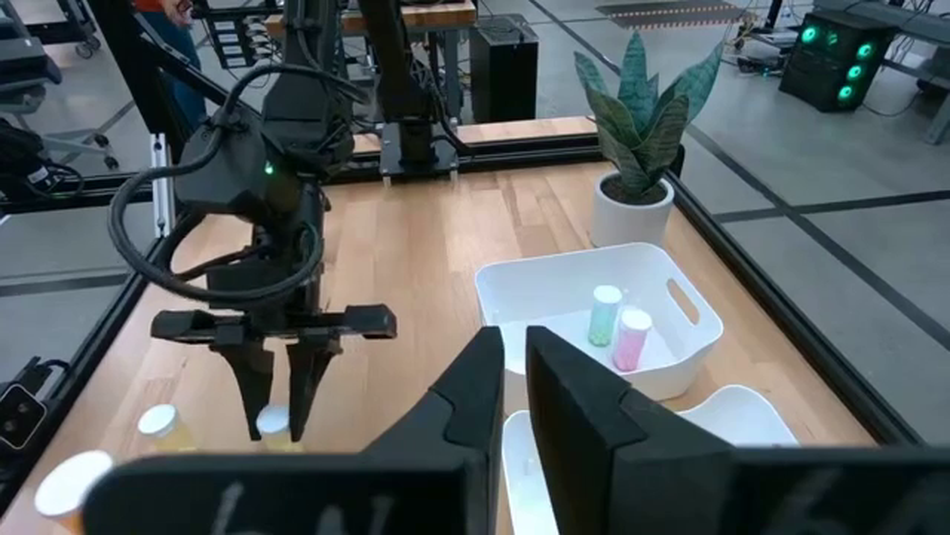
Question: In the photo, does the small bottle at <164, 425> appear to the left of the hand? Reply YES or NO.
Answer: YES

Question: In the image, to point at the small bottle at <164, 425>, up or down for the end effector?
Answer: For the fingers to point right at the small bottle at <164, 425>, the wrist-cam view says move down.

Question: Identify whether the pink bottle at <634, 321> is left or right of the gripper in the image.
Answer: Aligning the TCP with the pink bottle at <634, 321> requires a shift to the right.

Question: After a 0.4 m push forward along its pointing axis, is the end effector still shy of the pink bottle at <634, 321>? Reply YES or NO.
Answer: NO

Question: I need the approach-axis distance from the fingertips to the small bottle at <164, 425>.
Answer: For the fingertips to be even with the small bottle at <164, 425>, the arm must advance 0.201 m.

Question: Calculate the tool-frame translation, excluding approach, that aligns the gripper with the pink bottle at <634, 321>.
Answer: The alignment correction needed for the pink bottle at <634, 321> in the end effector's frame is 0.134 m right and 0.143 m down.

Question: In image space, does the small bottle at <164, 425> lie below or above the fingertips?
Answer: In the frame, the small bottle at <164, 425> is below the fingertips.

